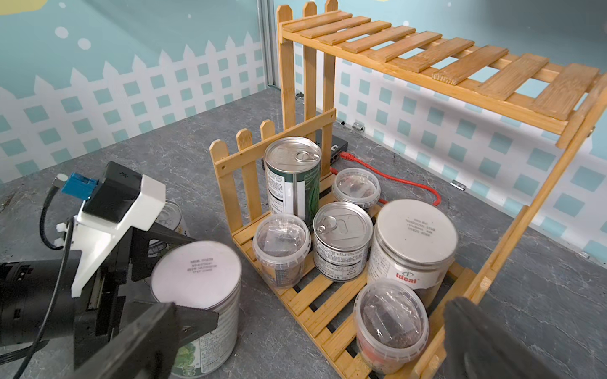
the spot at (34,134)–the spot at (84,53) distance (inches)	7.5
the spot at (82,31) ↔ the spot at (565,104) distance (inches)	30.3
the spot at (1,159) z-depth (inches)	23.1
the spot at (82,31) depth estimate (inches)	22.0
